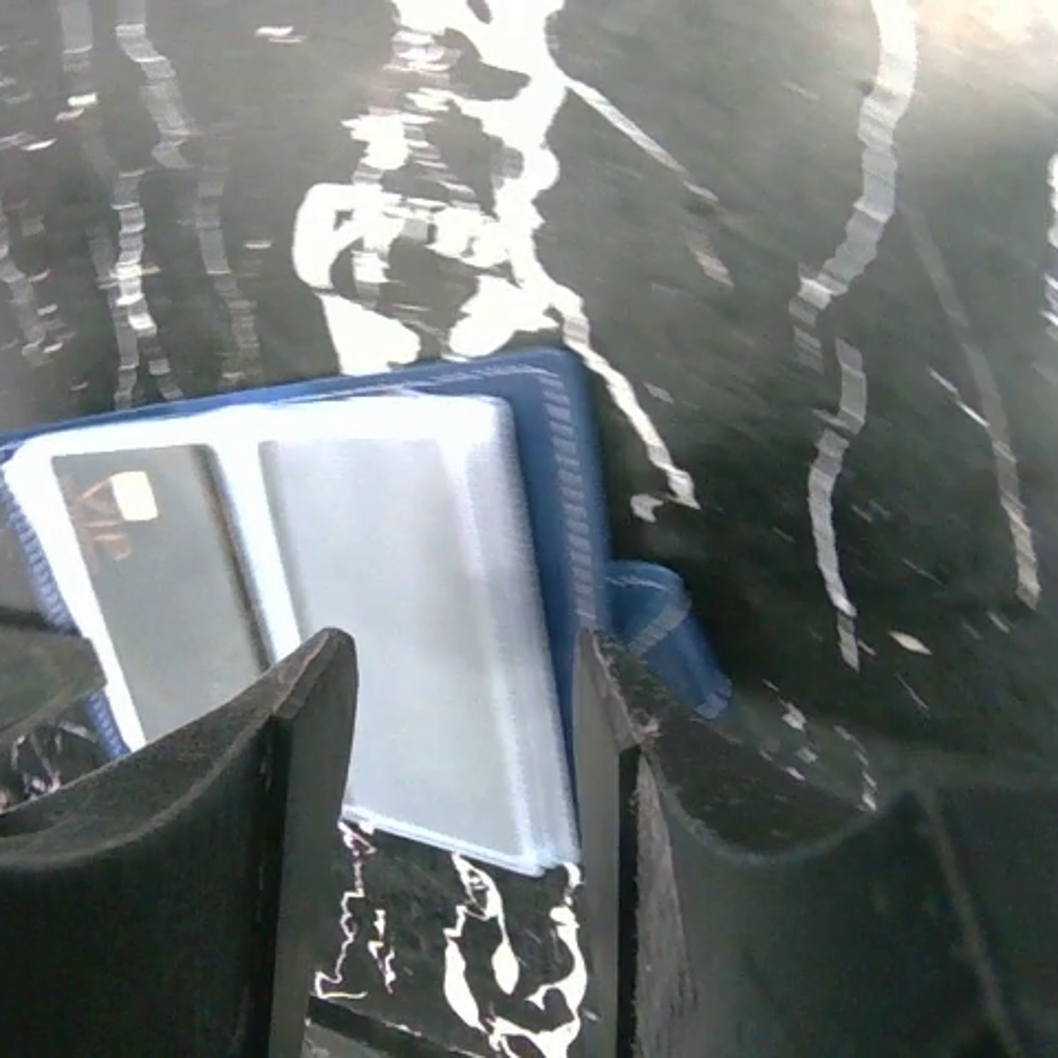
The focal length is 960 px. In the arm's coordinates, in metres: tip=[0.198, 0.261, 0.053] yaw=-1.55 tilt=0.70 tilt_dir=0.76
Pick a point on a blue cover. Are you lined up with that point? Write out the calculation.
Blue cover: at (620, 596)
Spot straight below the gripper: (528, 596)
Error right in the image ≈ 0.015 m
Error up in the image ≈ 0.000 m
Image right, in the arm's axes = (cos(yaw), sin(yaw)) = (cos(-1.55), sin(-1.55)) = (0.021, -1.000)
Image up, in the arm's axes = (-sin(yaw), cos(yaw)) = (1.000, 0.021)
Move = error right × image right + error up × image up = 0.015 × (0.021, -1.000) + 0.000 × (1.000, 0.021) = (0.000, -0.015) m
Target = tip + move = (0.198, 0.261) + (0.000, -0.015) = (0.198, 0.246) m
Length of the move = √(0.000² + (-0.015)²) = 0.015 m
Lined up (within 0.02 m)? 0.015 < 0.02, so yes
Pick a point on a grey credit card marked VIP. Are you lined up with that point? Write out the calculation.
Grey credit card marked VIP: at (146, 505)
Spot straight below the gripper: (528, 596)
Error right in the image ≈ -0.101 m
Error up in the image ≈ -0.002 m
Image right, in the arm's axes = (cos(yaw), sin(yaw)) = (cos(-1.55), sin(-1.55)) = (0.021, -1.000)
Image up, in the arm's axes = (-sin(yaw), cos(yaw)) = (1.000, 0.021)
Move = error right × image right + error up × image up = -0.101 × (0.021, -1.000) + (-0.002) × (1.000, 0.021) = (-0.004, 0.101) m
Target = tip + move = (0.198, 0.261) + (-0.004, 0.101) = (0.194, 0.362) m
Length of the move = √((-0.004)² + 0.101²) = 0.101 m
Lined up (within 0.02 m)? 0.101 ≥ 0.02, so no
